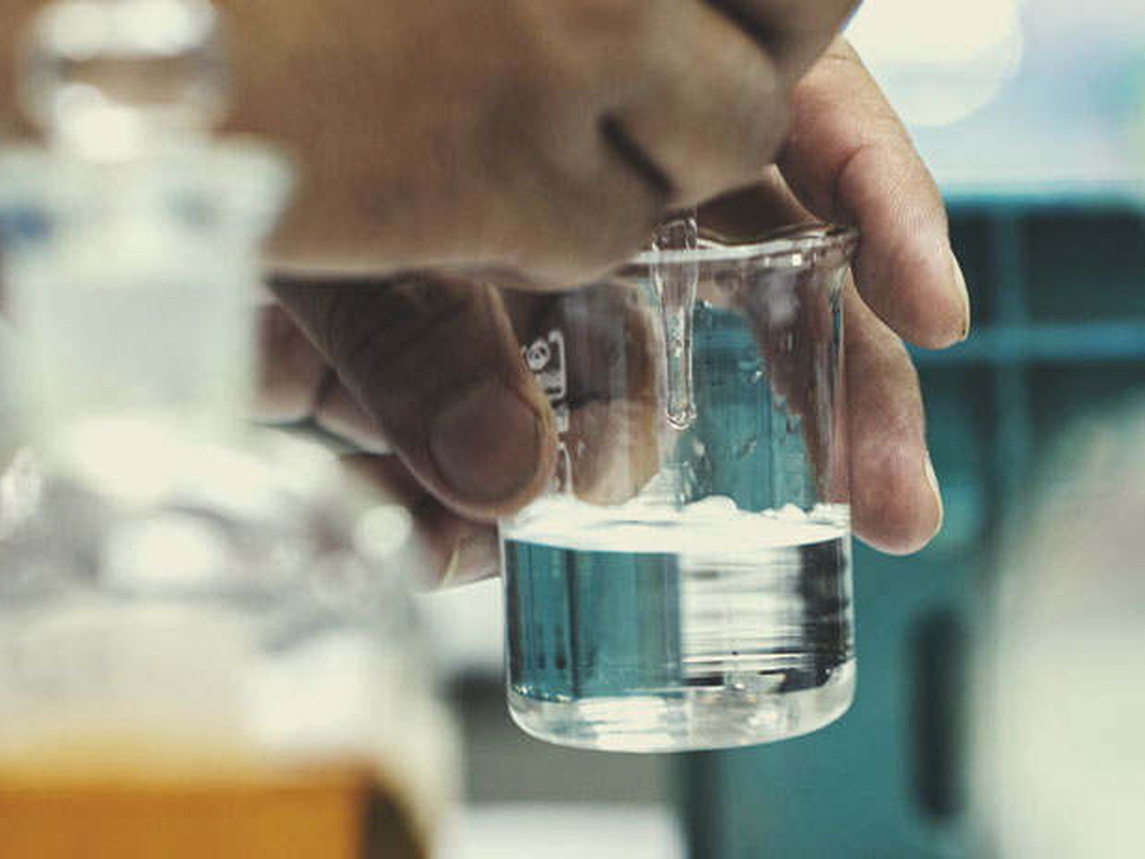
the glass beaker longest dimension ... 7 cm.
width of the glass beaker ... 4 cm.
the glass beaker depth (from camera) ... 47 cm.
